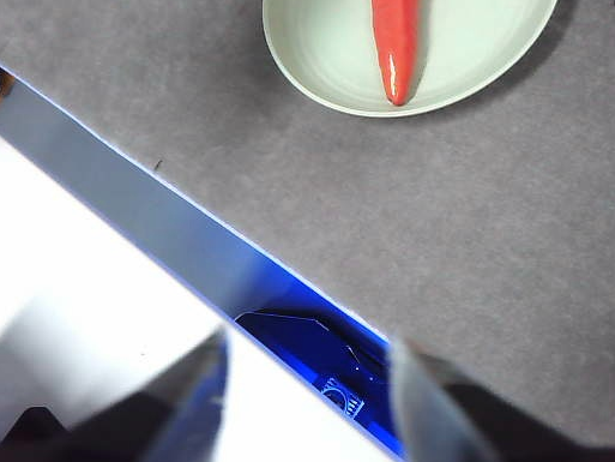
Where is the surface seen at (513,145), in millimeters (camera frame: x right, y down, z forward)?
(127, -52, 334)

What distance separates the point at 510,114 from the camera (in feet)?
1.114

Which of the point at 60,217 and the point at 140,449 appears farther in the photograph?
the point at 60,217

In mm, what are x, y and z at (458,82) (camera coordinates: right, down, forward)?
(97, -96, 349)

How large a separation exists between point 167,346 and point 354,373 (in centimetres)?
61.3

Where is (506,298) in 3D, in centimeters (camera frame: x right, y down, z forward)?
(11.5, 3.9, 31.1)

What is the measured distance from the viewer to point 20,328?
407mm

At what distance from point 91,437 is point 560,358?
0.276 metres

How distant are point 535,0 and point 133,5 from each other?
316 millimetres

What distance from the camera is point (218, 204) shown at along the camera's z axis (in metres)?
0.386

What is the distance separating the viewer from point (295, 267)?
0.356 meters

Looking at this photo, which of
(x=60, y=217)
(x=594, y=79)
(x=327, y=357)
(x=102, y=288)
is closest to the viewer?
(x=594, y=79)

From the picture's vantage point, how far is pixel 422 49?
370mm

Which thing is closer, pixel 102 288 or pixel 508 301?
pixel 508 301

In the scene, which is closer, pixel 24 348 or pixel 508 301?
pixel 508 301

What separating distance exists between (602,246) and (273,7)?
278 millimetres

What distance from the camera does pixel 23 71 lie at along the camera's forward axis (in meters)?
0.478

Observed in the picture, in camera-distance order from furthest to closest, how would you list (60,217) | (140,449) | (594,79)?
(60,217), (594,79), (140,449)

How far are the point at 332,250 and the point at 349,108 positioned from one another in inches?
3.69

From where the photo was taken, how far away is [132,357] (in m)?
0.371

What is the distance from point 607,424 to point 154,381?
0.267 metres

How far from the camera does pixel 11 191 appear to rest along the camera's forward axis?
0.447 meters

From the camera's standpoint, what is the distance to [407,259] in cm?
33.5
